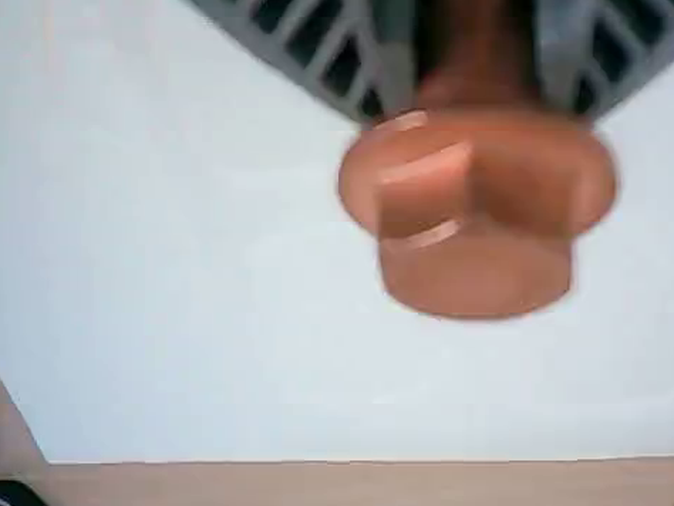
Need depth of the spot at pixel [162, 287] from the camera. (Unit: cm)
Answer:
23.9 centimeters.
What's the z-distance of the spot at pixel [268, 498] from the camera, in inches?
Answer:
9.8 inches.
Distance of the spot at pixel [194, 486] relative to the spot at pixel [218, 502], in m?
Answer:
0.011 meters.
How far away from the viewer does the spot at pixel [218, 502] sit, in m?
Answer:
0.247 meters.
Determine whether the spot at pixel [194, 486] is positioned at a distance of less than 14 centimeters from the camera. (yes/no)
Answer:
No.
